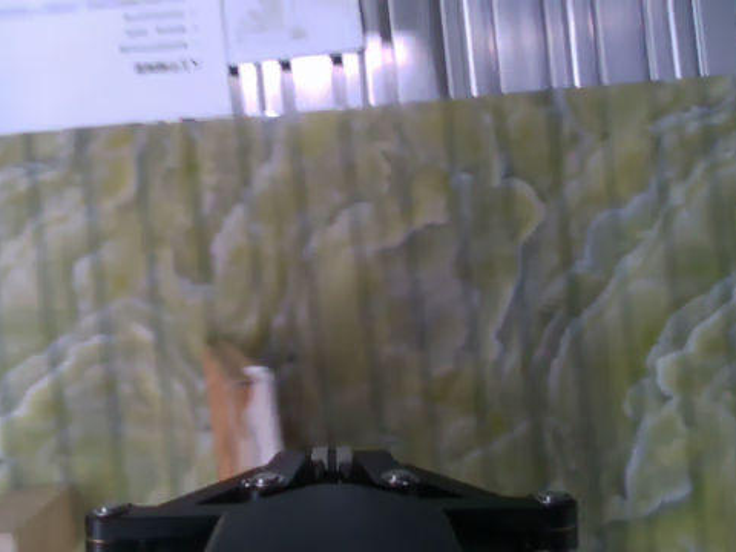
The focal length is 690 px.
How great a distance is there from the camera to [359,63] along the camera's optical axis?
21.00 inches

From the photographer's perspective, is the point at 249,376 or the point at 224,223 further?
the point at 224,223

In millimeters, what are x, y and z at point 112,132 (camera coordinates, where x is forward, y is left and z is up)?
(520, 194, 109)

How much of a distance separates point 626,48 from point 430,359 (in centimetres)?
28.5

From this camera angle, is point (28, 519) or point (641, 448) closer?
point (28, 519)

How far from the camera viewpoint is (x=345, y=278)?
20.99 inches

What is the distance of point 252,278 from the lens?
1.734 feet

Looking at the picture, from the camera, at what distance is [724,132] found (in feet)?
1.803

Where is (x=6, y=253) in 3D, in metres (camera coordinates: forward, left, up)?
(0.517, 0.272, 0.017)

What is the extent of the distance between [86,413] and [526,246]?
0.360 meters

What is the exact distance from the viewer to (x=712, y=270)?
1.805ft

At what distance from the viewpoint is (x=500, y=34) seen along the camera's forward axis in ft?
1.770

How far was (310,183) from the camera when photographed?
0.531 m

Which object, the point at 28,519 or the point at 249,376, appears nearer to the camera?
the point at 249,376

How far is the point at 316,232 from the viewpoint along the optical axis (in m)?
0.531

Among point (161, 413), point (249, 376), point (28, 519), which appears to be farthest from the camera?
point (161, 413)

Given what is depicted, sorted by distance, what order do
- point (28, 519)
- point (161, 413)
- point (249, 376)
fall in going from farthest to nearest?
point (161, 413) → point (28, 519) → point (249, 376)

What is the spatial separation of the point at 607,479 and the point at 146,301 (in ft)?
1.251

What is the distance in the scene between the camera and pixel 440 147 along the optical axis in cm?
53.6

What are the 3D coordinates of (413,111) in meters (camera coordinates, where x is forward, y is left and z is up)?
(0.535, -0.035, 0.127)

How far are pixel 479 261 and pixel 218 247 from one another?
0.201 m

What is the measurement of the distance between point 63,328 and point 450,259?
29.9 centimetres

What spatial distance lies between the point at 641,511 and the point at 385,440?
20.7 centimetres
